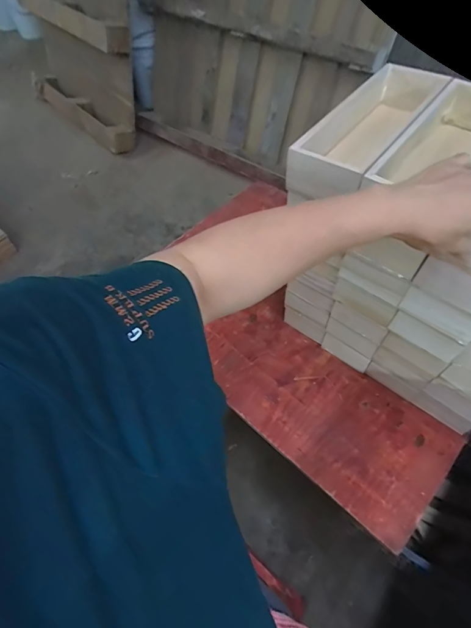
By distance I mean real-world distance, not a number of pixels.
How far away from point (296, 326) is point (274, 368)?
0.359 ft

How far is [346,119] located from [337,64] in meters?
1.225

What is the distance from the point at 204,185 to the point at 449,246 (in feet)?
5.509

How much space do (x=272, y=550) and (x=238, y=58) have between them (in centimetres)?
197.5

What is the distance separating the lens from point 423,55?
5.559 ft

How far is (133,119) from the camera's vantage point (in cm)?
200.3

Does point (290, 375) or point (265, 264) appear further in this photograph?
point (290, 375)

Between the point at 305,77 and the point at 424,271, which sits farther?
the point at 305,77

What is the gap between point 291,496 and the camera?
0.986 metres

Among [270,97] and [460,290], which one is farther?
[270,97]

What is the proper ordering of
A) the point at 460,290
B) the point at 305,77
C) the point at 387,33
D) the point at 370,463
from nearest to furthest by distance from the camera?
1. the point at 460,290
2. the point at 370,463
3. the point at 387,33
4. the point at 305,77

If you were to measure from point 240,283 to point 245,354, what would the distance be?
47.8cm

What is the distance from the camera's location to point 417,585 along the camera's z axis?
0.883 m

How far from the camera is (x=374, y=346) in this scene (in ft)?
2.177

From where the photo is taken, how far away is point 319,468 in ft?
2.148

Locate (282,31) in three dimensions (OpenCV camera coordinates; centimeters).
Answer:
(18.2, -108.9, 139.7)

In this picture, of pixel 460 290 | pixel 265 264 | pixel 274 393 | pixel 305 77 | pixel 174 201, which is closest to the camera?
pixel 265 264

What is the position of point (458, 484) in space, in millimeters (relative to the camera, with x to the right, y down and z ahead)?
(607, 464, 987)

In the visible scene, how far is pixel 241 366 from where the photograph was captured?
2.535 feet

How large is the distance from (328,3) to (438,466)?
5.426 feet

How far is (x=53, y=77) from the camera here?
2.310m

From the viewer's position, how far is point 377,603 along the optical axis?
882 mm

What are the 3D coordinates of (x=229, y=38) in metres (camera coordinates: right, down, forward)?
(-0.029, -1.240, 1.633)
